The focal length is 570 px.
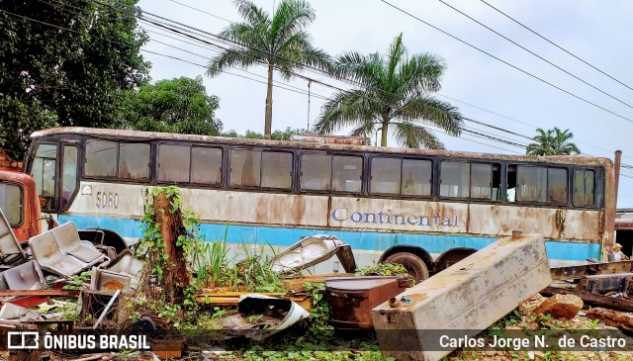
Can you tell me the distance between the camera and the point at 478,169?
13.2 m

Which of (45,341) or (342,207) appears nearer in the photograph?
(45,341)

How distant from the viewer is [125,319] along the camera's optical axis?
658cm

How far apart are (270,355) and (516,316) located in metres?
3.08

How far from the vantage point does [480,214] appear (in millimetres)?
13000

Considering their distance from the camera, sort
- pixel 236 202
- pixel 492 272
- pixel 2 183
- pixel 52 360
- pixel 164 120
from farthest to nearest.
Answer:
pixel 164 120
pixel 236 202
pixel 2 183
pixel 492 272
pixel 52 360

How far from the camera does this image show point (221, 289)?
768cm

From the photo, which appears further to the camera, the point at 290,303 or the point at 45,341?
the point at 290,303

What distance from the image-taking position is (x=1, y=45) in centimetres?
1502

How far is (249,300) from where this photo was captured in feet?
22.9

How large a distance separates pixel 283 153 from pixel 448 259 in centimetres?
438

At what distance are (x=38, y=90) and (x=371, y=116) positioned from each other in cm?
1289

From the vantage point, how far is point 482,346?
6.38 metres

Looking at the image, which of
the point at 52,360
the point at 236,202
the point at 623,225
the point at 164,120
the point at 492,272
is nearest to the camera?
the point at 52,360

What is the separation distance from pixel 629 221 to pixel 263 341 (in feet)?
74.5

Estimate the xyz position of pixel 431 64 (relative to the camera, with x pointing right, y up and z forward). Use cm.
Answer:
(488, 490, 2433)

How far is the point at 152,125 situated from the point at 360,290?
24.1 m

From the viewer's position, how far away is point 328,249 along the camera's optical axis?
9.01 m

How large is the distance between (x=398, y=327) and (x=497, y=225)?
7.88 metres

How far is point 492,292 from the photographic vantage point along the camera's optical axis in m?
6.63

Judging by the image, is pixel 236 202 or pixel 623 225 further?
pixel 623 225

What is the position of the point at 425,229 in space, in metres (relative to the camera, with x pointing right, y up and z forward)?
(2.45, -1.11, 12.88)

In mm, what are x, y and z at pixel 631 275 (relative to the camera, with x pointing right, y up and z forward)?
(5000, -1507, 9117)
